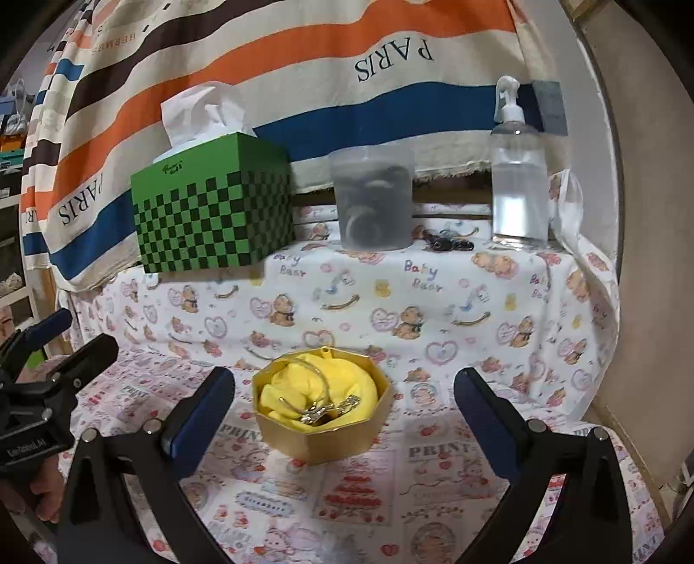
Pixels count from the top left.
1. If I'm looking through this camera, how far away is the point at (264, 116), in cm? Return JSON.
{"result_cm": 28.8}
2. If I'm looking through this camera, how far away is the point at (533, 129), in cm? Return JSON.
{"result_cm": 19.5}
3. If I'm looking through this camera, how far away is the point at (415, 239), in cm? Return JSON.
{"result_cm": 30.5}
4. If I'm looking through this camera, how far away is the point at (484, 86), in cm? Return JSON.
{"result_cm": 22.3}
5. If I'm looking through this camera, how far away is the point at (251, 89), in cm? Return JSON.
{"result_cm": 26.5}
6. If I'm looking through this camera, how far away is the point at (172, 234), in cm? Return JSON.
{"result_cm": 24.4}
